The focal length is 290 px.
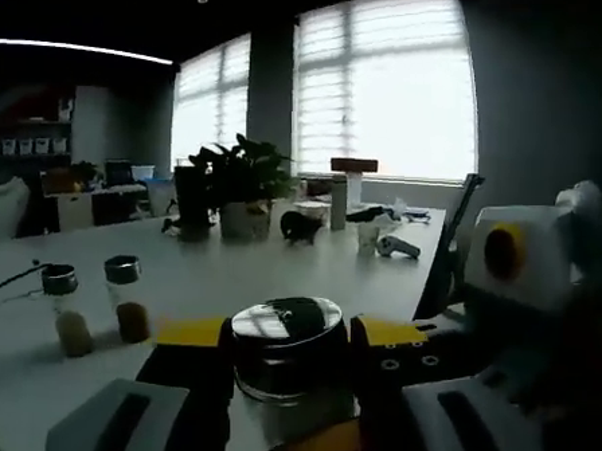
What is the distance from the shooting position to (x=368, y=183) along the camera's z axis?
2361mm

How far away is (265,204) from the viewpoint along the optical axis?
39.27 inches

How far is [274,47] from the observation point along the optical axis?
2580mm

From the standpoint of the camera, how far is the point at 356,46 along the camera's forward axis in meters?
2.168

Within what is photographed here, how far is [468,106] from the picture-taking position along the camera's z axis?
175.8cm

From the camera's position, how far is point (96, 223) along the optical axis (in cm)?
247.3

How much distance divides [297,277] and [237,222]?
39.4cm

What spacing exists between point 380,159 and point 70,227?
9.693ft

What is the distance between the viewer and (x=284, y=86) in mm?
2605

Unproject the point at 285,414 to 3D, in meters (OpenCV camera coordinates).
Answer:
(-0.006, 0.077, 0.096)

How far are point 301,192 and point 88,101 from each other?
4.380 metres

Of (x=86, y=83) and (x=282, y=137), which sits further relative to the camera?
(x=86, y=83)

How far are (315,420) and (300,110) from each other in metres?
2.803

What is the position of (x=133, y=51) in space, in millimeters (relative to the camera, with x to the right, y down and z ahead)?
(-2229, -2234, 2714)

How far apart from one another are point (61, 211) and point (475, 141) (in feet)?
11.861

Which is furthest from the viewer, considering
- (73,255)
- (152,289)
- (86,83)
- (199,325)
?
(86,83)

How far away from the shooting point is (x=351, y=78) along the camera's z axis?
2270 mm

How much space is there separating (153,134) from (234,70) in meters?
2.098

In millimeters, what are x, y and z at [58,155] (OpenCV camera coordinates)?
(-3914, -1000, 3187)

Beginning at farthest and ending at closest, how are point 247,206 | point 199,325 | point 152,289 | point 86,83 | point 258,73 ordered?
point 86,83, point 258,73, point 247,206, point 152,289, point 199,325

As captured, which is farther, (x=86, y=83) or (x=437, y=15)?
(x=86, y=83)

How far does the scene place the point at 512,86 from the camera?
4.731 ft

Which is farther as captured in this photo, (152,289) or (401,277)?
(401,277)
